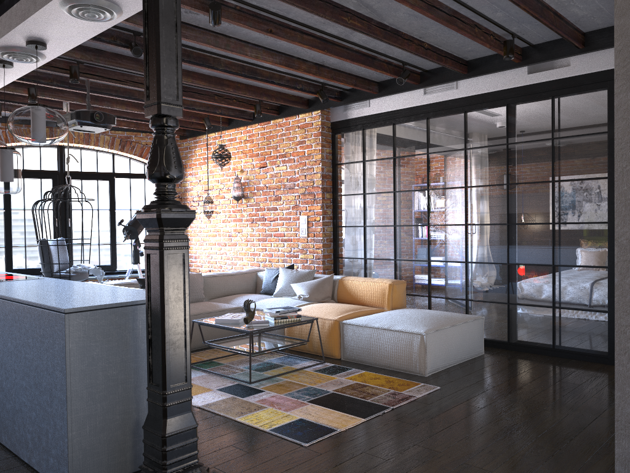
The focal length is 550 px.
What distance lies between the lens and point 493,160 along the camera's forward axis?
5235 mm

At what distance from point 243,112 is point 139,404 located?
511 cm

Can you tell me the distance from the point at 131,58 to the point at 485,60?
320 cm

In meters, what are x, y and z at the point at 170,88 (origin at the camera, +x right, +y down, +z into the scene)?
(-0.64, -0.67, 2.42)

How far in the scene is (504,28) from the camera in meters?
4.26

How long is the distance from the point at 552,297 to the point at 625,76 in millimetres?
4193

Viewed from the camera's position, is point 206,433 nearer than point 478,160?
Yes

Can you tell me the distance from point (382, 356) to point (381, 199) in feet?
7.09

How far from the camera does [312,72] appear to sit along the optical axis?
16.7 ft

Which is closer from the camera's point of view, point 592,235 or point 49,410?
point 49,410

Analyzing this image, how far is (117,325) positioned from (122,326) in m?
0.03

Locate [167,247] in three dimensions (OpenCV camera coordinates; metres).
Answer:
(-0.65, 0.03, 2.38)

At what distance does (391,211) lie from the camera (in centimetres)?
605

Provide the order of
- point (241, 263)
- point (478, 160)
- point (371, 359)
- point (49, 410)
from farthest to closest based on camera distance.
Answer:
point (241, 263) → point (478, 160) → point (371, 359) → point (49, 410)

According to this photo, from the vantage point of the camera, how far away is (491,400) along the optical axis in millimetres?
3695

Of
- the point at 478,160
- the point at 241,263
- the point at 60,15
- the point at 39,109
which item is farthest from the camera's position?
the point at 241,263

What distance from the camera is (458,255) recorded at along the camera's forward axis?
18.1ft

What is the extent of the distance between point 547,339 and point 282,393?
2.56m

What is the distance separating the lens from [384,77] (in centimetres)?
565

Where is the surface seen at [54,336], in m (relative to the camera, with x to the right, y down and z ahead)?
(-1.18, 0.44, 2.47)

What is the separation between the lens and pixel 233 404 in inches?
144

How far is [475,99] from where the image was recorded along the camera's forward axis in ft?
17.4

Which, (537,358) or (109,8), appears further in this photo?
(537,358)
